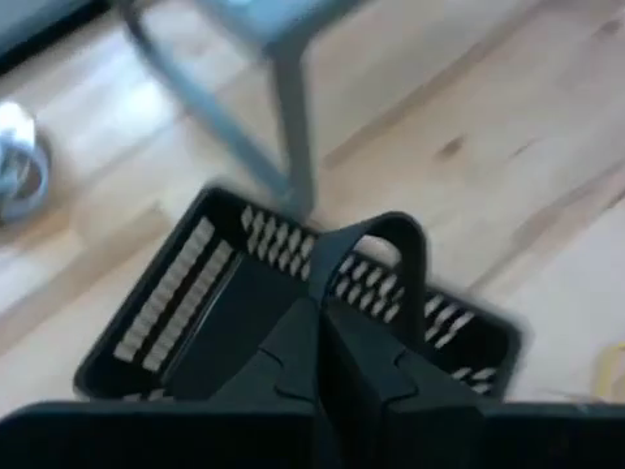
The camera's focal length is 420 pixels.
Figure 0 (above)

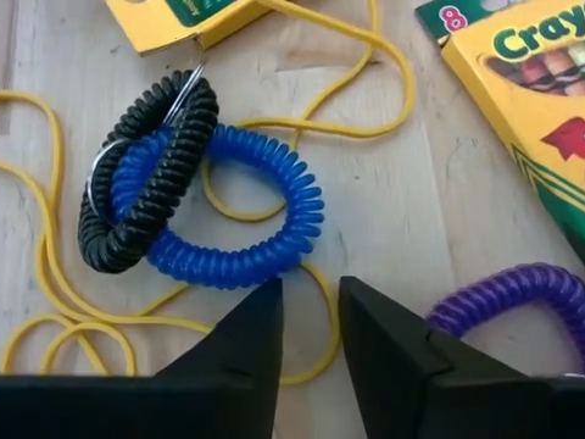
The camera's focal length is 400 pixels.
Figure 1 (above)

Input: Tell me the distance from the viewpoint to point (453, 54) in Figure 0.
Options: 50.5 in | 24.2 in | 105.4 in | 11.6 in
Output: 11.6 in
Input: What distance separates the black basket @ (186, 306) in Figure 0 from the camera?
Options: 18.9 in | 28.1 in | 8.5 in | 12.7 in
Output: 8.5 in
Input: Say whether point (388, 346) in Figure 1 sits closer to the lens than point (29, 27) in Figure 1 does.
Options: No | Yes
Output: Yes
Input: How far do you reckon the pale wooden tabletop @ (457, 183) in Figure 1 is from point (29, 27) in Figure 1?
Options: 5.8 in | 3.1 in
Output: 5.8 in
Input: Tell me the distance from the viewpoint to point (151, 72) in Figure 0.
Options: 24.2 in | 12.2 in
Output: 12.2 in
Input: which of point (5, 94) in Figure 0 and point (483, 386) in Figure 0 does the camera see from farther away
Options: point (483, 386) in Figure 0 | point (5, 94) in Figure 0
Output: point (5, 94) in Figure 0
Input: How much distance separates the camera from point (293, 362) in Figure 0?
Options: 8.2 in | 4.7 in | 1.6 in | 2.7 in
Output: 2.7 in
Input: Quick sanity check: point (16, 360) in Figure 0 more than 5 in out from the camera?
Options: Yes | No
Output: Yes
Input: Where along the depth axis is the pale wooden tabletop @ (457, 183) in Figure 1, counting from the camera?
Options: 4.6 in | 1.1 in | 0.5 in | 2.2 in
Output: 4.6 in
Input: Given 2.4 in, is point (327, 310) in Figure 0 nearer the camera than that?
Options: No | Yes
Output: No
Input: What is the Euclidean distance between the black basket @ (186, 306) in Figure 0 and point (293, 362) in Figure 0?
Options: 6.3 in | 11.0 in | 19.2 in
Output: 6.3 in
